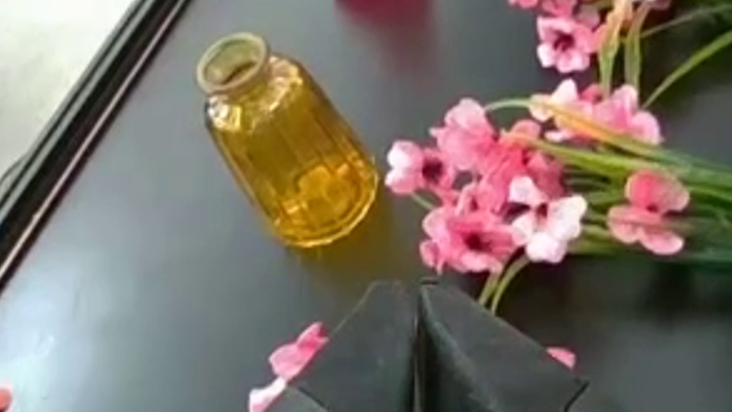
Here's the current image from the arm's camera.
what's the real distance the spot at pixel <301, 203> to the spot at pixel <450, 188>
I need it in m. 0.075 m.
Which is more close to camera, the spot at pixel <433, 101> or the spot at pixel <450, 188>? The spot at pixel <450, 188>.
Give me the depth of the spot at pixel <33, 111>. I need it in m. 2.064 m.
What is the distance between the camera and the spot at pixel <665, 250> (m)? 0.326 m.
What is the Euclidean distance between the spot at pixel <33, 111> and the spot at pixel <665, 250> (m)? 2.014 m.
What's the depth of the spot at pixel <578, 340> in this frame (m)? 0.345 m.
